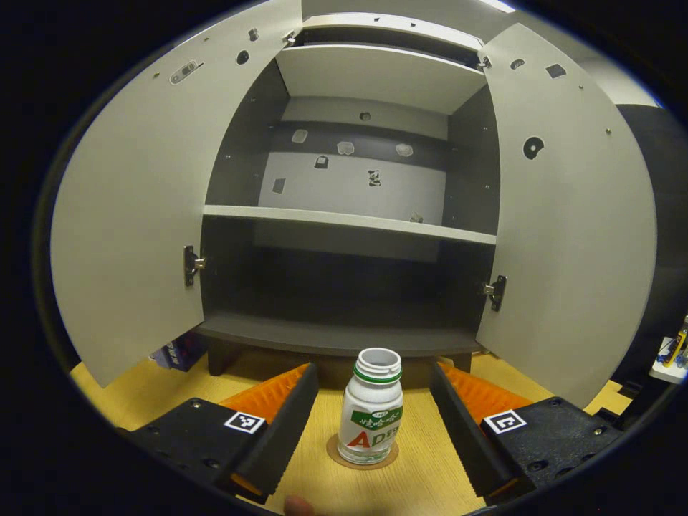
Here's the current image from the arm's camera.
Operator: Estimate depth: the bottle @ (x=371, y=405). (Unit: cm) Roughly is fine. Don't use digits.
Robot: fifteen centimetres
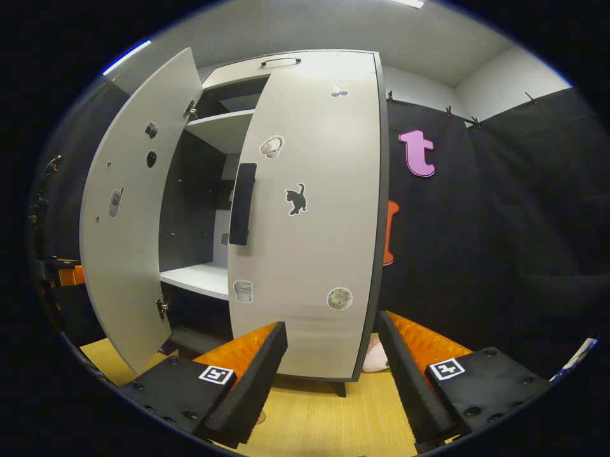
Operator: Estimate depth: point (x=223, y=178). (Unit: cm) Roughly is fine. Don't use digits.
Robot: sixty-nine centimetres
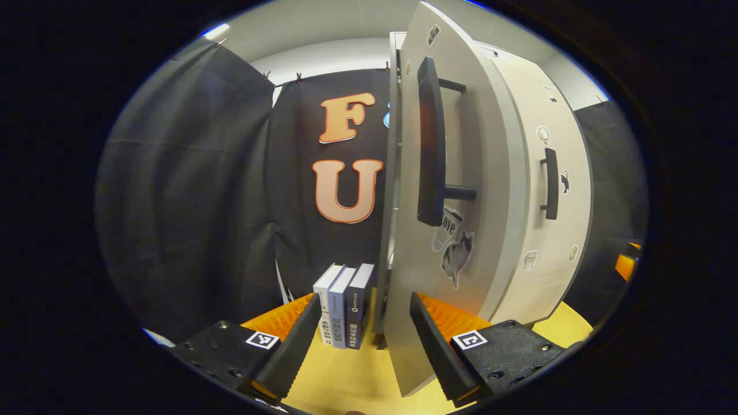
Operator: Estimate depth: point (x=379, y=114). (Unit: cm) Roughly is fine. Don't use digits.
Robot: seventy-eight centimetres
